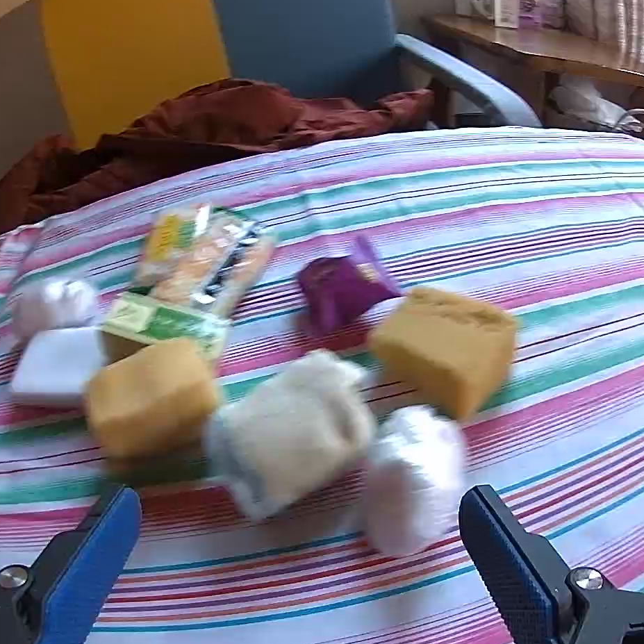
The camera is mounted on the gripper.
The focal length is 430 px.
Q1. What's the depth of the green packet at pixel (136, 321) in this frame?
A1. 0.227 metres

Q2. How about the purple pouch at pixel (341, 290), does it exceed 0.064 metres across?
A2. No

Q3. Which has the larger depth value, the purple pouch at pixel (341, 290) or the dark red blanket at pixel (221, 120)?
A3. The dark red blanket

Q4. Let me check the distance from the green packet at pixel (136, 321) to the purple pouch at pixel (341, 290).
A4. 0.118 metres

